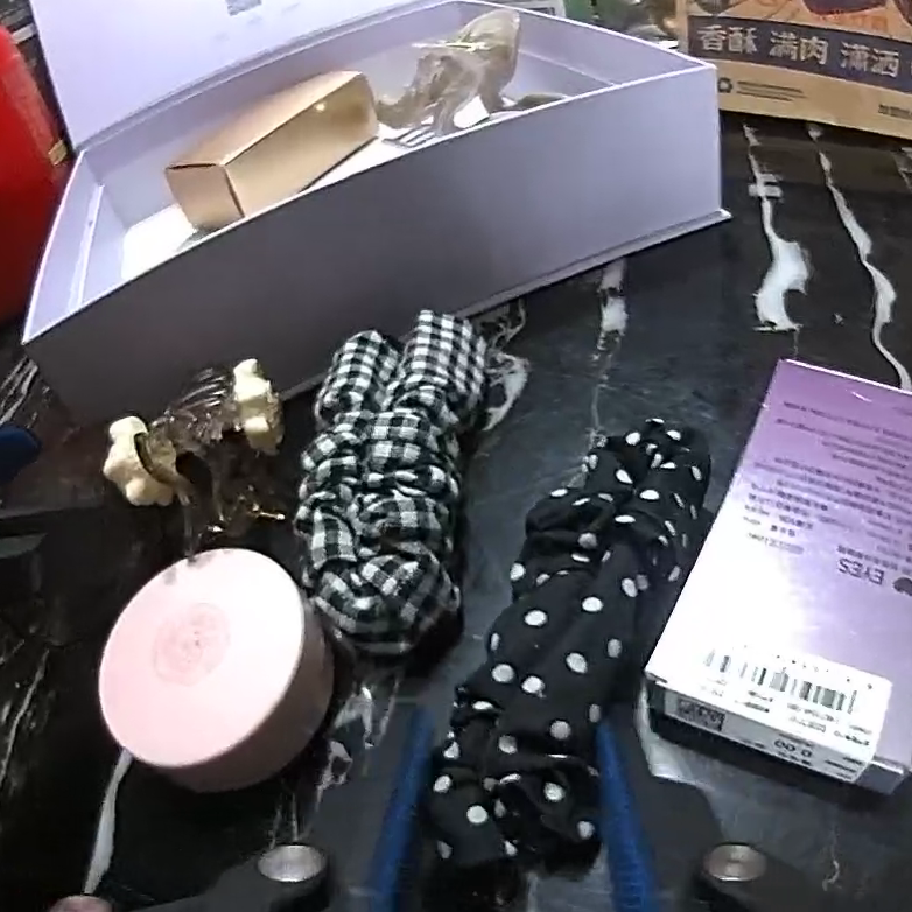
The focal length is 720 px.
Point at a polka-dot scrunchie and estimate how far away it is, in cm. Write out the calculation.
Location: (609, 546)
Opposite edges: (497, 621), (639, 670)
Span in the image = sqrt((639 - 497)**2 + (670 - 621)**2) = 150 px
Real span ~ 2.7 cm
Distance = focal length * real span / span in the image = 720 * 2.7 / 150 = 13.0 cm
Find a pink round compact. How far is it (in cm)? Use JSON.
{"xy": [214, 663], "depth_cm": 12.9}
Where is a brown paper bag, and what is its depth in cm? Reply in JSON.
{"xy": [816, 36], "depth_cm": 23.2}
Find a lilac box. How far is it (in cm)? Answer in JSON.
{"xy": [804, 642], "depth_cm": 11.7}
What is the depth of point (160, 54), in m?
0.281
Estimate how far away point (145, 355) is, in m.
0.174
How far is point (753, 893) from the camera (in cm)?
7.0
